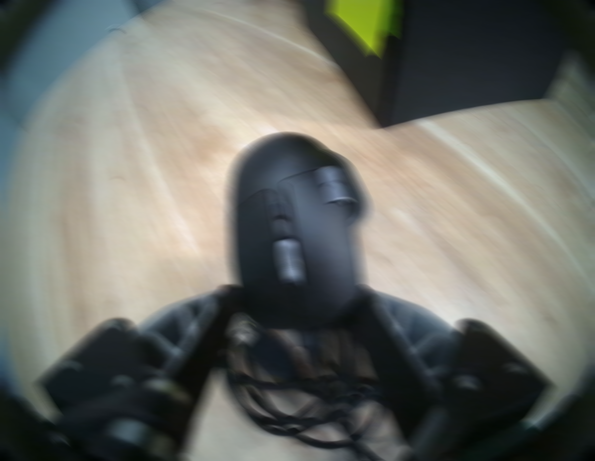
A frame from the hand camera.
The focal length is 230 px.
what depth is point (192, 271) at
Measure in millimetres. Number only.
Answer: 143
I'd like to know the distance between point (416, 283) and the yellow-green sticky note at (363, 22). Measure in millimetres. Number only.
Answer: 155
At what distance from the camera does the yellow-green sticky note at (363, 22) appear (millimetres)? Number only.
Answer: 113
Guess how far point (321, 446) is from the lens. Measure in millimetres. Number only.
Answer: 84
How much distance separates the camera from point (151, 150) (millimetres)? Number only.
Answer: 195
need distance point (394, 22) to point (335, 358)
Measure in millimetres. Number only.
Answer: 171
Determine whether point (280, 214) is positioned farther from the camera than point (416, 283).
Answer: no
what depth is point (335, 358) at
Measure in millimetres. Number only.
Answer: 107
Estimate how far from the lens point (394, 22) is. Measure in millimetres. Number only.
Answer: 94
